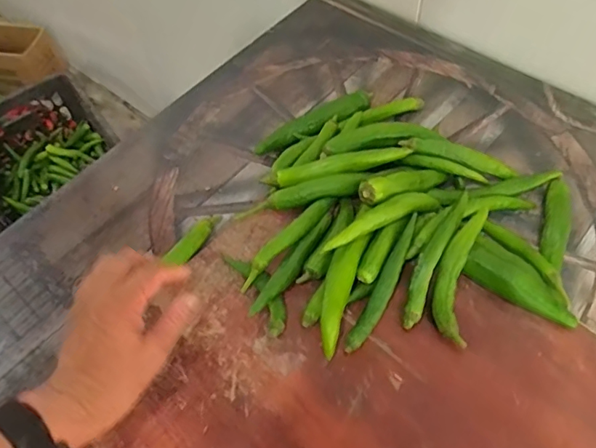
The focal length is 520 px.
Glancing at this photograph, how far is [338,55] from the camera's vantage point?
693 millimetres

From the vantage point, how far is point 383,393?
0.427 meters

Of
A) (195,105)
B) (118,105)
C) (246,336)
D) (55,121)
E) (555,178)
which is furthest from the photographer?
(118,105)

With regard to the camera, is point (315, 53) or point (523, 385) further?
point (315, 53)

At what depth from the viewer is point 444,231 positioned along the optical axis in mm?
464

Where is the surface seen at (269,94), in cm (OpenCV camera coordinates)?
(-3.7, -16.5, 65.9)

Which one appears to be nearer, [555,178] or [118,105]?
[555,178]

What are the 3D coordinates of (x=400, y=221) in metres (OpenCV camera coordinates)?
(0.095, -0.002, 0.481)

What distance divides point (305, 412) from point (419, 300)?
0.135m

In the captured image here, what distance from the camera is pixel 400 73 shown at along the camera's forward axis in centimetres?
66.1

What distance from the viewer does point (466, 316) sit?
458 mm

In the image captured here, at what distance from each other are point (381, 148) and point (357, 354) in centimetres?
21.5

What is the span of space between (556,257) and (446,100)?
0.241 m

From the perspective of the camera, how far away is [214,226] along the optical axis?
53.9 cm

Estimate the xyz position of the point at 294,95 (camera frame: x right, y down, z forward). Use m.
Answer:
(-0.005, -0.163, 0.654)

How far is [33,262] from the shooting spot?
1.779 ft

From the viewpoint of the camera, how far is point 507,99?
2.021 ft

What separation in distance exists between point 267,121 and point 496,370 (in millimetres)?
377

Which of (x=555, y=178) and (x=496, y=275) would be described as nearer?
(x=496, y=275)

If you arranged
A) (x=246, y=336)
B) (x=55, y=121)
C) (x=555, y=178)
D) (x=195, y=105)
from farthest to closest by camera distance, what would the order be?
(x=55, y=121), (x=195, y=105), (x=555, y=178), (x=246, y=336)

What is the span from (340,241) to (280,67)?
32.7 centimetres

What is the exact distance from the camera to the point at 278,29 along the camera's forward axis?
74.2 cm
